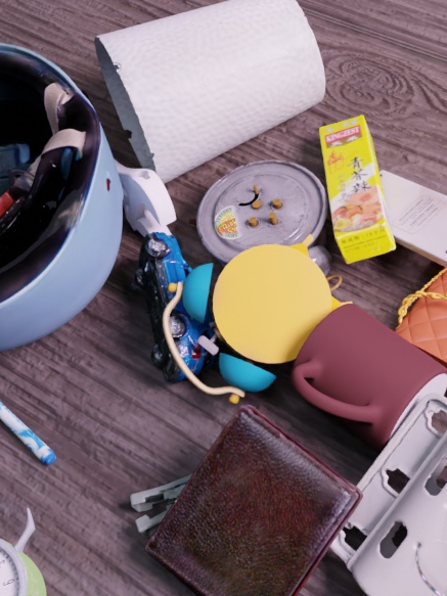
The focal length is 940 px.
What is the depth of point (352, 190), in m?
0.727
